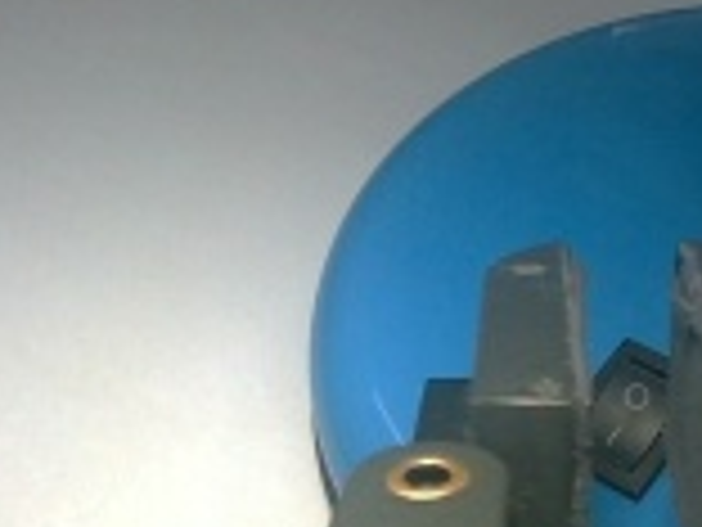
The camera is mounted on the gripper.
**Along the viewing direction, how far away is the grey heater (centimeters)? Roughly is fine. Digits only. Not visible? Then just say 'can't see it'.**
can't see it

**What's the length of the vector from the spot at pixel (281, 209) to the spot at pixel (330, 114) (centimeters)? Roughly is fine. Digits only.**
3

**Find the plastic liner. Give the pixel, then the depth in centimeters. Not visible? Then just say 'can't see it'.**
can't see it

